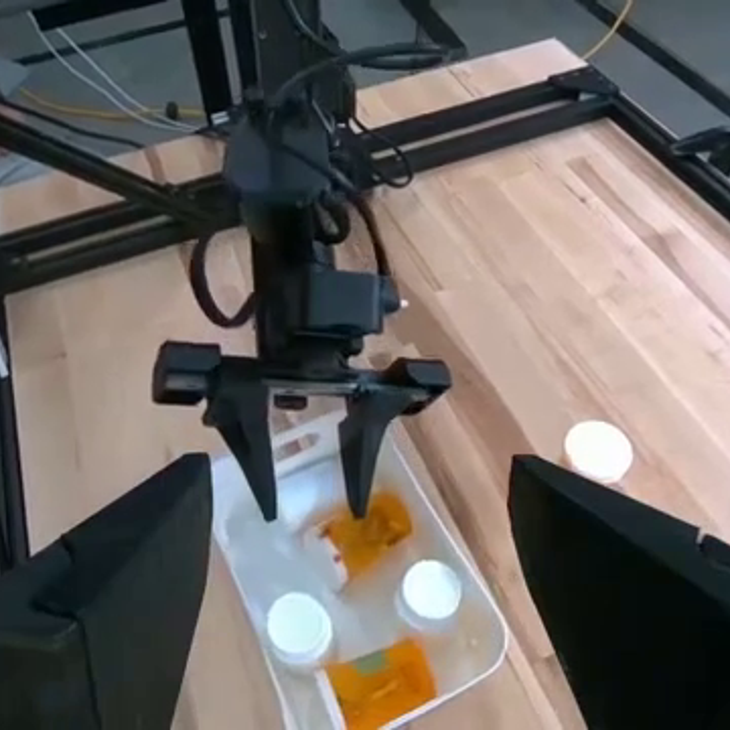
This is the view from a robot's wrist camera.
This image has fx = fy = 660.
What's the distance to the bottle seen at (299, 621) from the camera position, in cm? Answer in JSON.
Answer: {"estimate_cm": 40.0}
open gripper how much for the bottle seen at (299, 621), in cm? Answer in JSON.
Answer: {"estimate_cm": 3.9}
